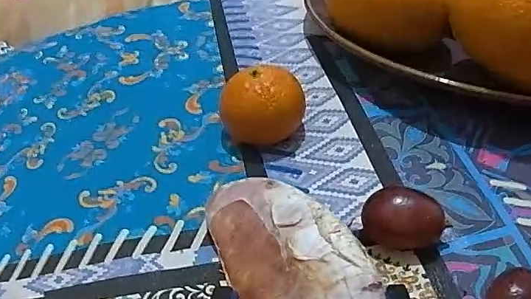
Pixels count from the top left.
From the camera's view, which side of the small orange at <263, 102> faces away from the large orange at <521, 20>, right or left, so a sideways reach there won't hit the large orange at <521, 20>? left
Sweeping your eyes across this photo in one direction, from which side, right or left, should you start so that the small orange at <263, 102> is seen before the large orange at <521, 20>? left
